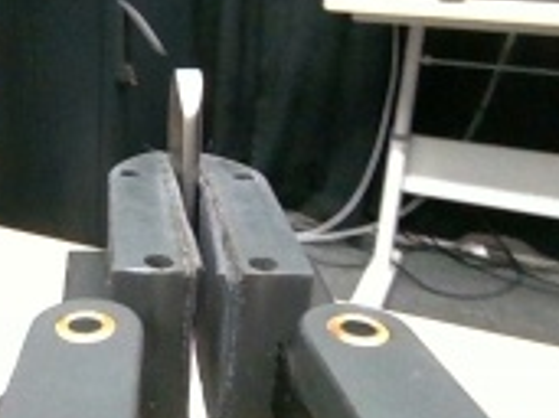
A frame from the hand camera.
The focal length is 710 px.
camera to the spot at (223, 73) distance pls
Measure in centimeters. 210.3 centimeters from the camera.
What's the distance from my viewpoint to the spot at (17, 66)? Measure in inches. Close to 58.0 inches.
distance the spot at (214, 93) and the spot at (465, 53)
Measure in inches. They're about 27.3 inches apart.
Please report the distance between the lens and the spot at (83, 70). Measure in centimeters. It's 152.4 centimeters away.
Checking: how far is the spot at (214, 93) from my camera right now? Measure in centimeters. 212.0 centimeters from the camera.
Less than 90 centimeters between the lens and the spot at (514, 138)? No
